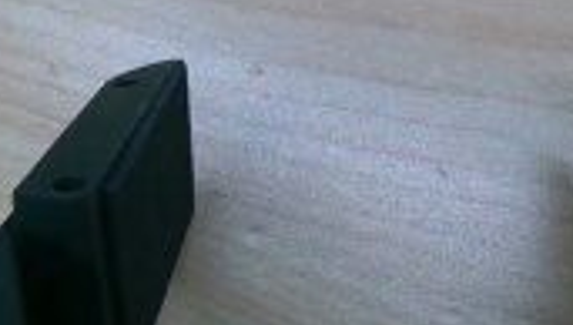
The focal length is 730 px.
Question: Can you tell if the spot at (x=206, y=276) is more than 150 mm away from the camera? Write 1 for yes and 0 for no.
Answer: 0

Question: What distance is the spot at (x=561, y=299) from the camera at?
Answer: About 109 mm

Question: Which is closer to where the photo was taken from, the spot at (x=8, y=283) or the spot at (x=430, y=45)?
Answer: The spot at (x=8, y=283)

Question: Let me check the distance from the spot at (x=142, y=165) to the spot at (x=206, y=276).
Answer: About 40 mm

